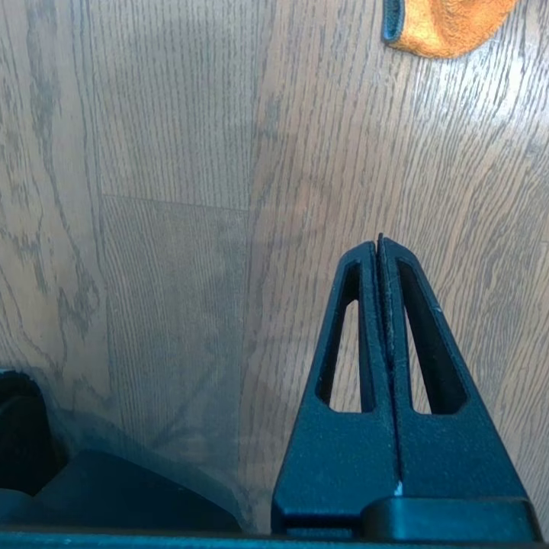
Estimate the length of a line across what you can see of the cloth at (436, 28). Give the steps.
Actual size ≈ 8.2 cm
Edges: (383, 28), (496, 28)
Size in the image = 496 - 383 = 113 px
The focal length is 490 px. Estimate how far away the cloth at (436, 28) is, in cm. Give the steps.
Depth = focal length · actual size / size in the image = 490 · 8.2 / 113 = 35.6 cm
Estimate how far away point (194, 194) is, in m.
0.418
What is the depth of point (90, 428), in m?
0.512
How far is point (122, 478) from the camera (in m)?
0.460
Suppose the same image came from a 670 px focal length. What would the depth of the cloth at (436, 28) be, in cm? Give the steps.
Depth = focal length · actual size / size in the image = 670 · 8.2 / 113 = 48.6 cm
